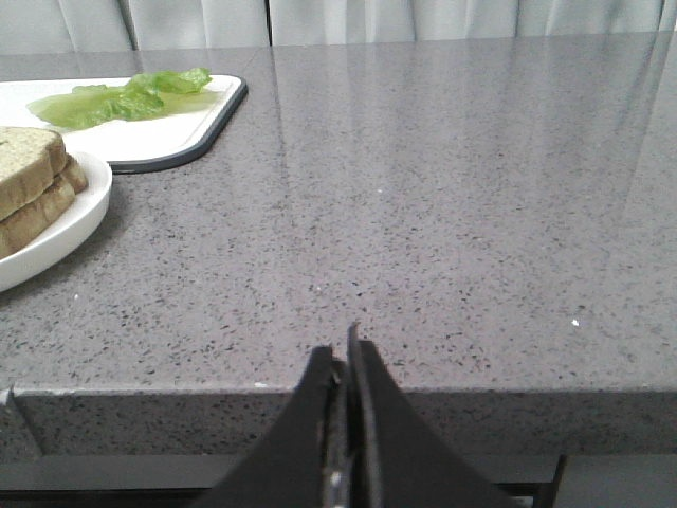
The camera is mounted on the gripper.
Range to the point at (163, 273)?
(A) 15.0 centimeters
(B) 8.6 centimeters
(C) 26.3 centimeters
(D) 4.9 centimeters
C
How far does the point at (204, 57) lie from the point of view of this shot?
(A) 69.0 centimeters
(B) 48.2 centimeters
A
How far does the point at (491, 472) sit from the point at (661, 346)?
(A) 5.5 centimeters
(B) 8.3 centimeters
B
